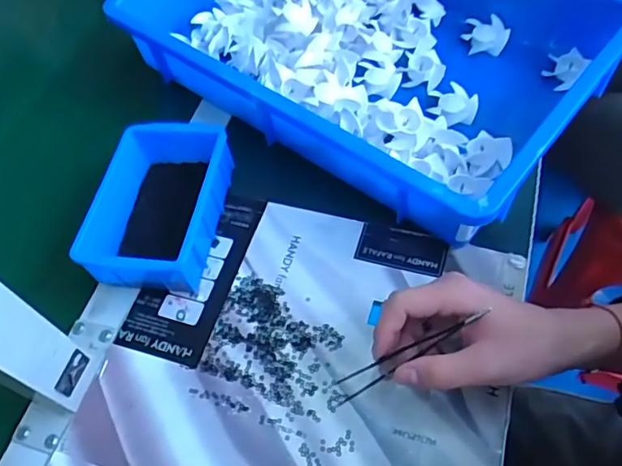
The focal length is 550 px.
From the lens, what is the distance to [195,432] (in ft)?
1.290

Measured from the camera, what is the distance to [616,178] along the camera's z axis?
0.804m

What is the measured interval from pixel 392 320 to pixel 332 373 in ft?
0.257

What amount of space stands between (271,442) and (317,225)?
18.4cm

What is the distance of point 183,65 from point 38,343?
0.286 meters

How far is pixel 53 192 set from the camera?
1269 mm

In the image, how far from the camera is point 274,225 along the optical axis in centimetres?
48.4

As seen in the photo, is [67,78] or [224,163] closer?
[224,163]

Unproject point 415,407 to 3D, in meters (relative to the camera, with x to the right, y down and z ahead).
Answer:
(0.074, 0.123, 0.389)

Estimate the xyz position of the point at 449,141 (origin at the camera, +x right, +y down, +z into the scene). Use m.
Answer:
(0.119, -0.078, 0.471)

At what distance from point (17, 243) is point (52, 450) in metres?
1.066

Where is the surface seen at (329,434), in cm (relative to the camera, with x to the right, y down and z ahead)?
(1.3, 14.1, 38.5)

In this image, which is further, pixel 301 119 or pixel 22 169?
pixel 22 169

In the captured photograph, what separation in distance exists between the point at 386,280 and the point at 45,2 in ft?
2.745

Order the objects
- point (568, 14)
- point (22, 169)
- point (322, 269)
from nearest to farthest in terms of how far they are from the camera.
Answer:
1. point (322, 269)
2. point (568, 14)
3. point (22, 169)

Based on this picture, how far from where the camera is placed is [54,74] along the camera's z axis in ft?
3.494

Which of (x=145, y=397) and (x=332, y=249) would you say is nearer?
(x=145, y=397)

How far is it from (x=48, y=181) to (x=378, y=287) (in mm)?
1049

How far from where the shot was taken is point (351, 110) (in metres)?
0.475

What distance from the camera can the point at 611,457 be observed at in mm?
473

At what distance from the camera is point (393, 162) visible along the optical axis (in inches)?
16.31

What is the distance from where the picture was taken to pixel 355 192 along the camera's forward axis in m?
0.486

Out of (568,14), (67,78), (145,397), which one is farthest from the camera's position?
(67,78)
